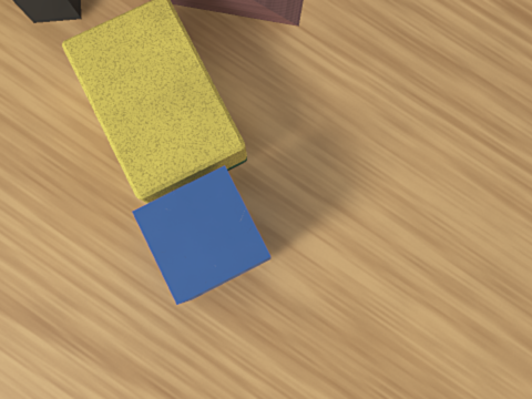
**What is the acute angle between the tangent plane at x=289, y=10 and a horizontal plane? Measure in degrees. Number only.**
39

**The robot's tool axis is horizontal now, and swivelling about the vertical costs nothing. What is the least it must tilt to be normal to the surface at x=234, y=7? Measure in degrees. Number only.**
0

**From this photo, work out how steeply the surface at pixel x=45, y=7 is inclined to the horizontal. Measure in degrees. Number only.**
90

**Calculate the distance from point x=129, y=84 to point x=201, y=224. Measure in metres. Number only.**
0.091

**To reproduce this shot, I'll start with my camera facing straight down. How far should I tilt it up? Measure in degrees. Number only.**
8

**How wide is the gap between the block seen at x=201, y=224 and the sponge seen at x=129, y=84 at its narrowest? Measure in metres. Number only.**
0.007

